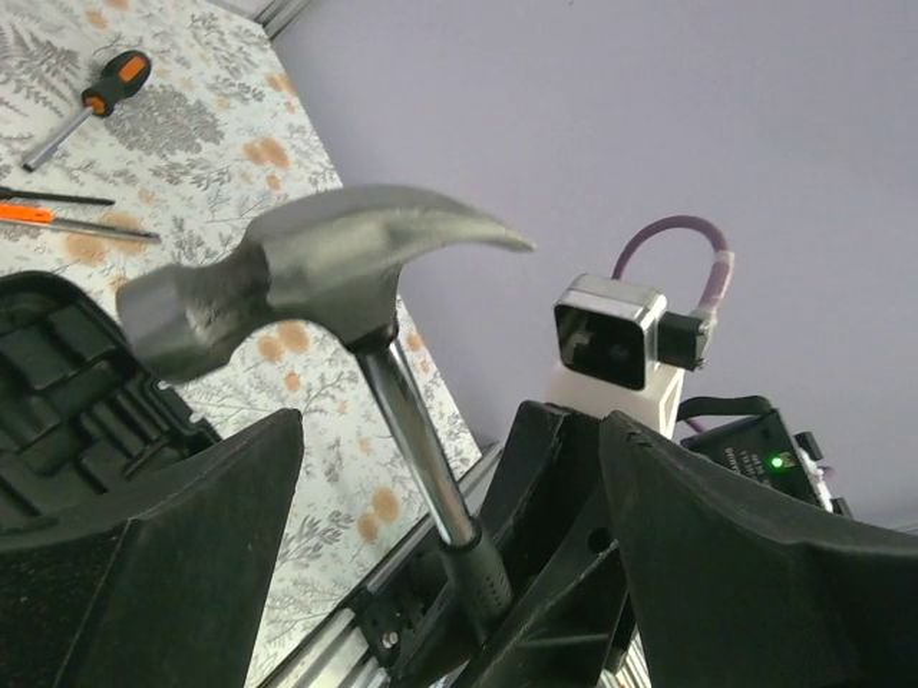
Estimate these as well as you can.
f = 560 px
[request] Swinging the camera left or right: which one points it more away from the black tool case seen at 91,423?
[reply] right
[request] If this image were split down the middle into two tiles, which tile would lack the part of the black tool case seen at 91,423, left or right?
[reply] right
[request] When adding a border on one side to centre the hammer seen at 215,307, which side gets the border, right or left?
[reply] left
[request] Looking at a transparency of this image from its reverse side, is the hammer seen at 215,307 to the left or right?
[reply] right
